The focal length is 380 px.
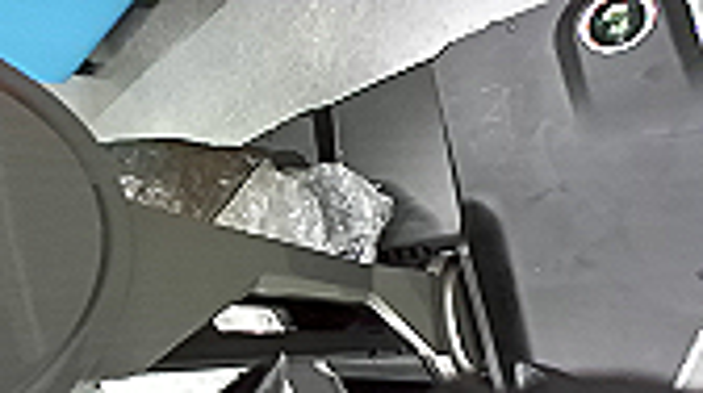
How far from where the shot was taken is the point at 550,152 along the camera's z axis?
1.229ft

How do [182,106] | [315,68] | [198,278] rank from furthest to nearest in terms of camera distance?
[182,106] → [315,68] → [198,278]

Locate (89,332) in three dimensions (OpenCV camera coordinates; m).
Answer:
(-0.090, 0.047, 0.130)

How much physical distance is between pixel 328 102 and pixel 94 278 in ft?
2.573

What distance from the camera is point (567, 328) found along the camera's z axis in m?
0.361

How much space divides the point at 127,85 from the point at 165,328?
59.96 inches

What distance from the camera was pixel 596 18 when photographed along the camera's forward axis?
1.152 feet

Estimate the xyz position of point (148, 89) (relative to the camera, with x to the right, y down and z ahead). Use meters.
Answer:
(-0.707, -0.375, 1.324)

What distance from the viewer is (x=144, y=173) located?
0.294 m

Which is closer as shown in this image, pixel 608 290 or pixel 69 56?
pixel 608 290

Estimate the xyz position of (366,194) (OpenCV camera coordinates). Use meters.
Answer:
(0.019, -0.002, 0.464)

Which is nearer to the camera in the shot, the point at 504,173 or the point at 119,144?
the point at 119,144

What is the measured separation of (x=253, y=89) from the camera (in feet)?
3.350

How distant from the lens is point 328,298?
26.4 centimetres

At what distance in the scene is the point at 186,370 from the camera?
20.3 cm

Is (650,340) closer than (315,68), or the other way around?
(650,340)

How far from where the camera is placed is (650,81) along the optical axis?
0.330 meters

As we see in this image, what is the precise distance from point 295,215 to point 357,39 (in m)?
0.589

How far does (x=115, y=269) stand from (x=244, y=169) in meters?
0.197

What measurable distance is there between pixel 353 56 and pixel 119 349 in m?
0.783

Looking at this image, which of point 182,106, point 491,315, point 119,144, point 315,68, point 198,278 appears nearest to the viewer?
point 198,278

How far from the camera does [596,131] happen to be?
0.354m

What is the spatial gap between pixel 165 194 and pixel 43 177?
17.4 cm
